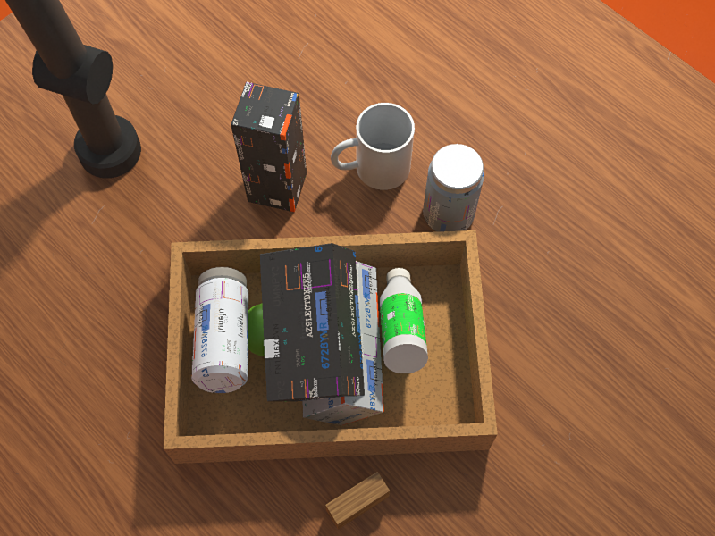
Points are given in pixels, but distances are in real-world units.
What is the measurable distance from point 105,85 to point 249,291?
31.3 centimetres

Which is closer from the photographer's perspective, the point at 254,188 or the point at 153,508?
the point at 153,508

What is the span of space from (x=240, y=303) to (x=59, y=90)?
1.095 feet

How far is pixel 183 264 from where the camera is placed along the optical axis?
1196mm

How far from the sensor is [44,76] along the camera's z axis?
1.135m

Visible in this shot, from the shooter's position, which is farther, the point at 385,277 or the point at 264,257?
the point at 385,277

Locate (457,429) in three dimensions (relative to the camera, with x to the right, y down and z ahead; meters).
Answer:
(0.114, 0.184, 1.098)

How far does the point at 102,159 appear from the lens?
1289mm

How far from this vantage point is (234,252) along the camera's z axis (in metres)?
1.196

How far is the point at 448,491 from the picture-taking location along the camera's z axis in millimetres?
1144

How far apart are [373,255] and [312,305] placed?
0.547 feet

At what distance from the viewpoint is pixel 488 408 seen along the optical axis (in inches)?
43.62

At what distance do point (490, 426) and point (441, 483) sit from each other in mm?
104

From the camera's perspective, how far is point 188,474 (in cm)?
115.2

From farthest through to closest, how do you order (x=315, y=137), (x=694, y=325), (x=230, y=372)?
(x=315, y=137), (x=694, y=325), (x=230, y=372)

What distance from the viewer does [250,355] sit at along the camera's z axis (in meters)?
1.210

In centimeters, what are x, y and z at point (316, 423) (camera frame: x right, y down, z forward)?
(-5.0, 19.1, 117.4)
